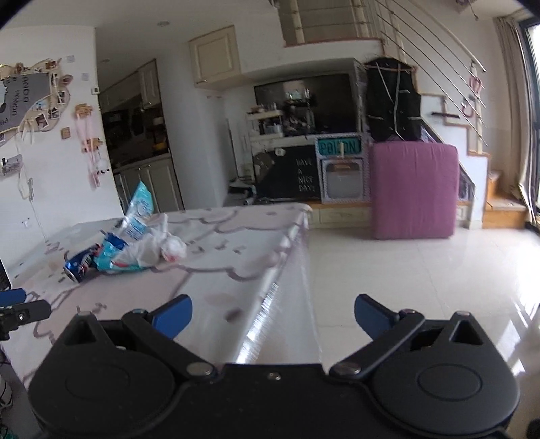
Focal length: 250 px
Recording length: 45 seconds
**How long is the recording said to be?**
The recording is said to be 45 seconds long.

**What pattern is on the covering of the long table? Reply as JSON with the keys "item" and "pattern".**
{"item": "table covering", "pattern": "scattered dark floral-looking print on a pale background"}

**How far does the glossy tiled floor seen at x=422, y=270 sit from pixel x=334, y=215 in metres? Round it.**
0.9

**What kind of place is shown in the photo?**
An indoor room in a home

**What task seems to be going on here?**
No clear task is under way, but the open gripper is facing a table with a crumpled bundle on it.

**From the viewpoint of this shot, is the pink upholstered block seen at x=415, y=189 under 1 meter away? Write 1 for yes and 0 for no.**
0

